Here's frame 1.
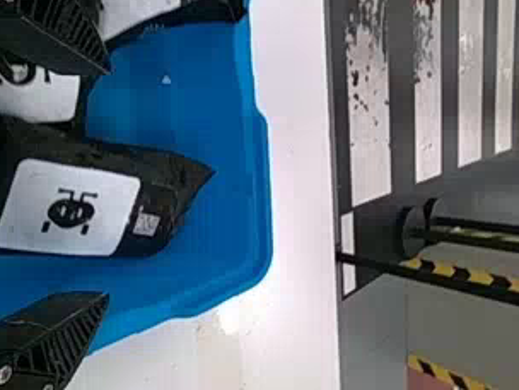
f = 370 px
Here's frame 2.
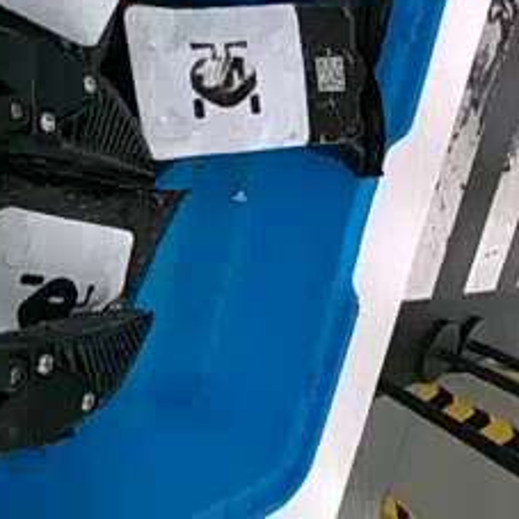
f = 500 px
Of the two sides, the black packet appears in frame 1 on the left.
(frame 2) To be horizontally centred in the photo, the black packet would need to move left.
